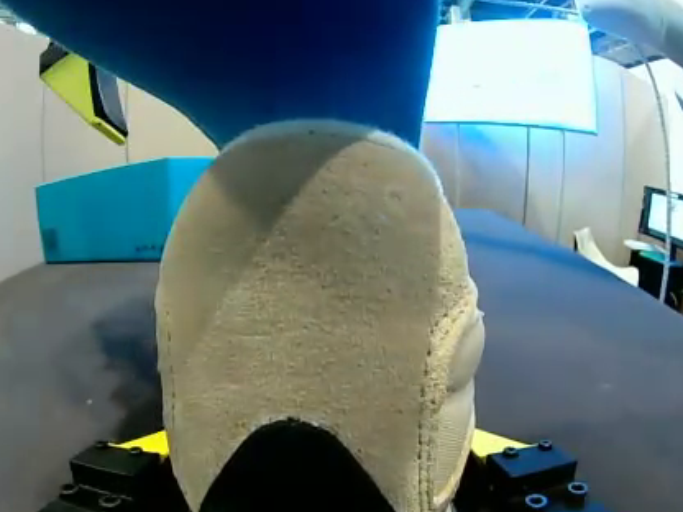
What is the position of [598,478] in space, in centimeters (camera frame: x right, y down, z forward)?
(11.7, 9.3, 9.8)

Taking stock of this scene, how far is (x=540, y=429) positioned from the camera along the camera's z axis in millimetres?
137

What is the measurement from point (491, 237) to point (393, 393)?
61.8cm

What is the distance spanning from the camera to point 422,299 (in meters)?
0.066

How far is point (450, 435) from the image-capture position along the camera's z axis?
0.222 ft

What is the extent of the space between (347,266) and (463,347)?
3.1 centimetres

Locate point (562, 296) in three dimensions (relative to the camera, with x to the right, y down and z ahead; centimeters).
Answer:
(24.0, 3.7, 32.1)

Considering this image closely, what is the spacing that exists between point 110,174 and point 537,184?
227.8 cm

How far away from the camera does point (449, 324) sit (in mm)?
68

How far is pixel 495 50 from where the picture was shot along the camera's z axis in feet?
5.211

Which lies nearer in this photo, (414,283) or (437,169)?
(414,283)

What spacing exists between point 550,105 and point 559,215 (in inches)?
31.31

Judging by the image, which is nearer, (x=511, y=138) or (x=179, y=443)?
(x=179, y=443)

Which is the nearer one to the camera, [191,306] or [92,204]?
[191,306]

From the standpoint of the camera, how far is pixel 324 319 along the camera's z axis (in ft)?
0.210

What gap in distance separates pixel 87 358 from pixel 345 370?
223 mm

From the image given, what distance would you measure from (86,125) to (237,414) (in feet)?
8.185

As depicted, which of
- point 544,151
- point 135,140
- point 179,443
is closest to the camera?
point 179,443

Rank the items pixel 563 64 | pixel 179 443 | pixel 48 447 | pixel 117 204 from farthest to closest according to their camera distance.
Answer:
pixel 563 64 > pixel 117 204 > pixel 48 447 > pixel 179 443

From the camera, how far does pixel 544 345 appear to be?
22.1 cm

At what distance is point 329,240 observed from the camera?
0.065 m

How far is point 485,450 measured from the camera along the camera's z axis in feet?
0.265

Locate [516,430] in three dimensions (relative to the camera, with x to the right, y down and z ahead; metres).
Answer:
(0.087, 0.082, 0.139)
